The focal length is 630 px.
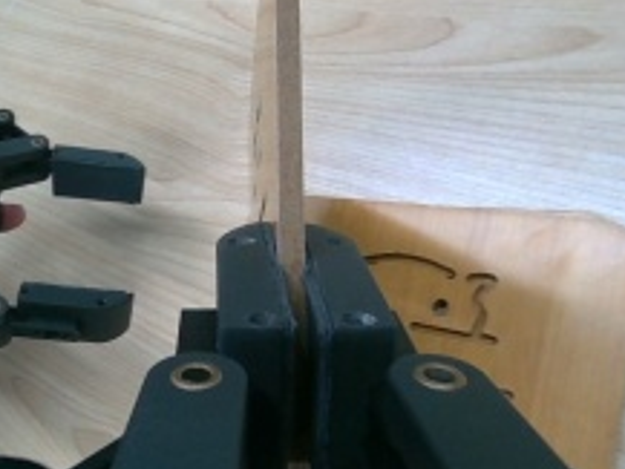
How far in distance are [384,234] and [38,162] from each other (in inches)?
5.77

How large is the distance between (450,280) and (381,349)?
139 mm

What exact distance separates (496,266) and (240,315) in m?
0.14

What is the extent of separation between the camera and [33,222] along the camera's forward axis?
1.144 ft

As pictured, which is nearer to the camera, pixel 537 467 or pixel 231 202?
pixel 537 467

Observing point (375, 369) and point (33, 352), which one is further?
point (33, 352)

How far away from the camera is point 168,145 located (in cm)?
31.1

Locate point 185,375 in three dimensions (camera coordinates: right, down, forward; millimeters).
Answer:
(-15, 17, 73)

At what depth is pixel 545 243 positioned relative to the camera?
20.4 centimetres

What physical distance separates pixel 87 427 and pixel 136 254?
8.4 cm

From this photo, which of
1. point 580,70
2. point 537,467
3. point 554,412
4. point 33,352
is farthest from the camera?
point 33,352

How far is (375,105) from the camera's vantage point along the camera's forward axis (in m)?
0.26

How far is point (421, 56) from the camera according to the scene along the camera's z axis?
0.836 ft

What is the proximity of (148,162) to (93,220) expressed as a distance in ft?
0.14

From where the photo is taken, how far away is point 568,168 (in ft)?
0.70

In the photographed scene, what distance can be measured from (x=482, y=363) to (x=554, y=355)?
0.067 feet

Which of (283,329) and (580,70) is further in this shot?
(580,70)

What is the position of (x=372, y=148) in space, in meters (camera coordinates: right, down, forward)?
(0.023, -0.034, 0.252)

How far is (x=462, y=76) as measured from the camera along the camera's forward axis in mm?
244

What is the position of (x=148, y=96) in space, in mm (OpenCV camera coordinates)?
(-89, -75, 331)

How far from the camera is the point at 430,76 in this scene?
0.820ft

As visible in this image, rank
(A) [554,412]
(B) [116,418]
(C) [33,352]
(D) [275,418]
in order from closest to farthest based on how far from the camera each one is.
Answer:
(D) [275,418] → (A) [554,412] → (B) [116,418] → (C) [33,352]

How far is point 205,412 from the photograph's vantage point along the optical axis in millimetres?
65
